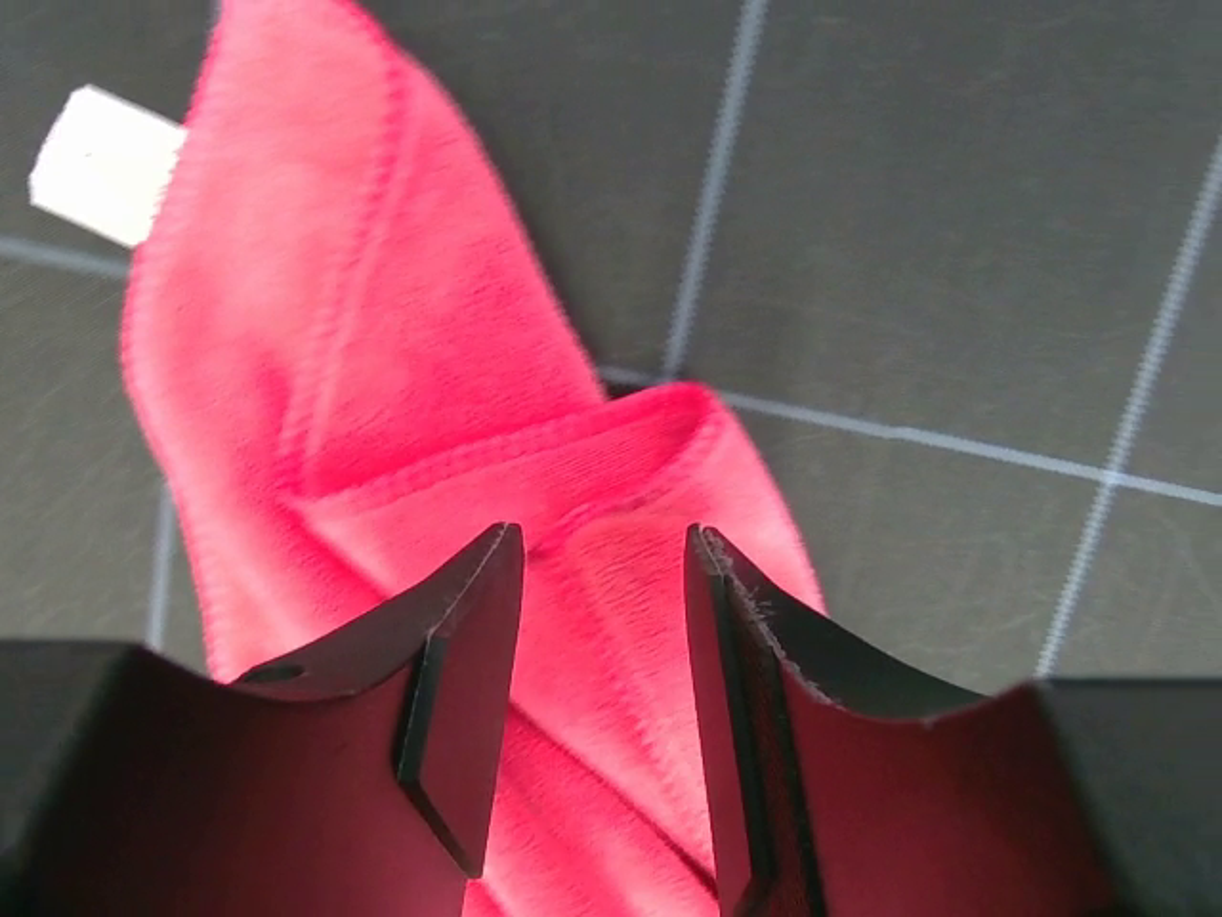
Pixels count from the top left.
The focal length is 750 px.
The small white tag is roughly 25 mm across.
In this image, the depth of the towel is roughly 156 mm.
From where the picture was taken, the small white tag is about 151 mm away.
